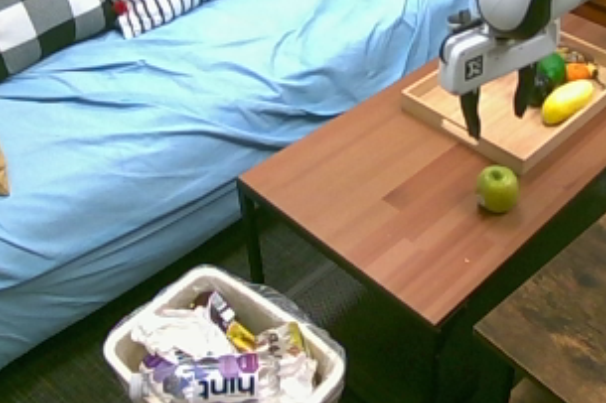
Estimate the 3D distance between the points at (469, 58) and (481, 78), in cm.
4.2
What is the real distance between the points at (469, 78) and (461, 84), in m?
0.01
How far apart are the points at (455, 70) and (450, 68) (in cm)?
0.8
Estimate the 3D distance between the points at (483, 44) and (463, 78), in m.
0.05
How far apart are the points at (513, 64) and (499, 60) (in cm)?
3.1
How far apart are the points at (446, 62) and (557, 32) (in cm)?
18.8
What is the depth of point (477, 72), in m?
1.08
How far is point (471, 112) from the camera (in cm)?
112.4
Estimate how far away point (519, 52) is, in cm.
111.2
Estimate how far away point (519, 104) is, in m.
1.19
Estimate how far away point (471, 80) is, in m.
1.08
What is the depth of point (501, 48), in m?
1.09
